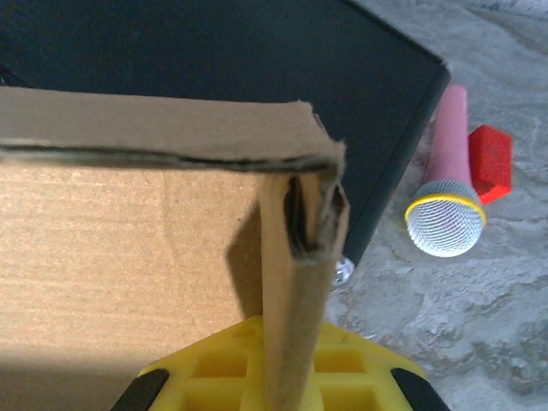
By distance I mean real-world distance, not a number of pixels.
point (235, 313) / point (527, 314) distance	266 millimetres.
point (419, 60) / point (86, 248) distance	252 millimetres.
point (454, 198) / point (74, 287) distance	222 millimetres.
point (454, 198) or point (231, 381) farther away	Point (454, 198).
depth gap point (419, 60) vs point (235, 313)	139 millimetres.
camera-nearest of point (86, 248) and point (527, 314)	Point (86, 248).
